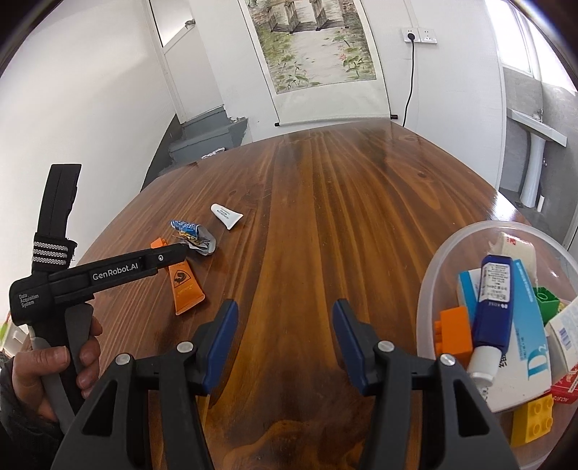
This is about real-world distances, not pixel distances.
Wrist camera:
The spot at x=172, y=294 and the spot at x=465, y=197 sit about 16.1 inches from each other.
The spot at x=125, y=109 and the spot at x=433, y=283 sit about 87.4 inches from each other.
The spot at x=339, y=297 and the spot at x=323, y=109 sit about 50.3 inches from each other.
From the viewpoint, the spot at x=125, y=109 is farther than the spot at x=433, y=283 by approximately 44.9 inches.
